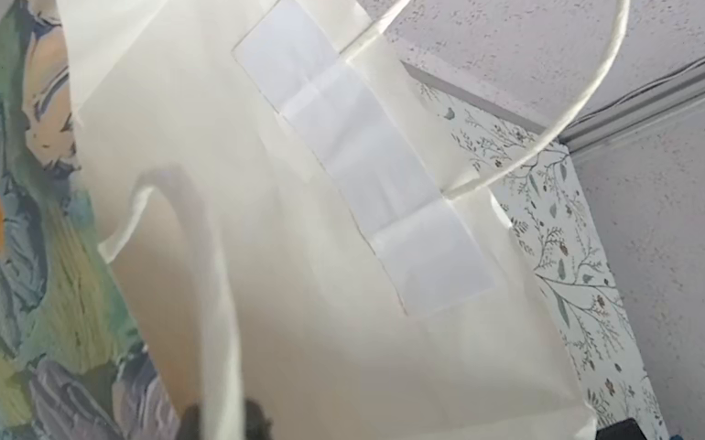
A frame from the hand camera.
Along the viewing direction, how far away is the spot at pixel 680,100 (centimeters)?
94.6 cm
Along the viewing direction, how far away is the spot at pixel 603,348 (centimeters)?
84.5 cm
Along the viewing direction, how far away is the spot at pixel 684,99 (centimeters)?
94.6 cm
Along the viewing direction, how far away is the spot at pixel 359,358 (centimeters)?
28.6 cm
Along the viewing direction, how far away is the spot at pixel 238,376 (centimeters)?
9.7 cm
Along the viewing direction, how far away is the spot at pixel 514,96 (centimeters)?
94.4 cm
